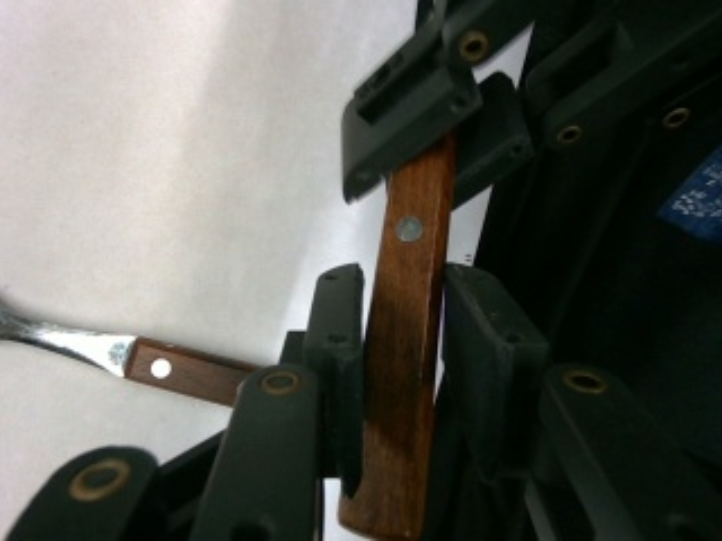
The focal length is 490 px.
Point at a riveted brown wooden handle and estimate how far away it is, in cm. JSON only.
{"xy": [206, 377], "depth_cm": 15.0}
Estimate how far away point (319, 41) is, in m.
0.17
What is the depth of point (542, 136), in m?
0.11
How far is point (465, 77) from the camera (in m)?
0.10
